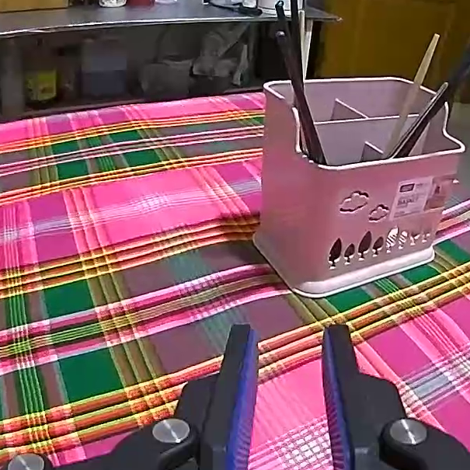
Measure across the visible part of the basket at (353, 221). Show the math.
True size: about 18.3 cm
Edges: (352, 287), (367, 78)
Size in pixels = sqrt((367 - 352)^2 + (287 - 78)^2) = 210 px
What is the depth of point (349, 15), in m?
1.618
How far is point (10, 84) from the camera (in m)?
1.321
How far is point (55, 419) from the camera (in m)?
0.242
